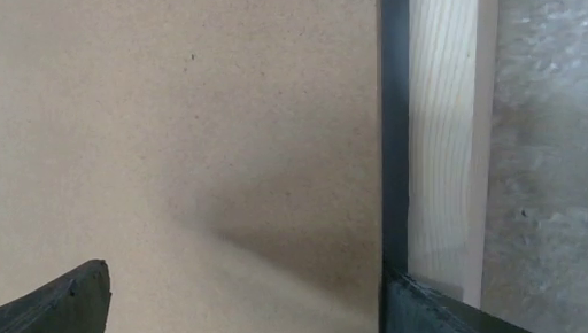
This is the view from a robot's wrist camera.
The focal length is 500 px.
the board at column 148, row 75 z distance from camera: 18.6 cm
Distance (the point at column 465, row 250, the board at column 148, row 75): 12.6 cm
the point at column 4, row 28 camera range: 22.4 cm
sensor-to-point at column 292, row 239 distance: 16.9 cm
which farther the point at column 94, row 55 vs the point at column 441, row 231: the point at column 94, row 55
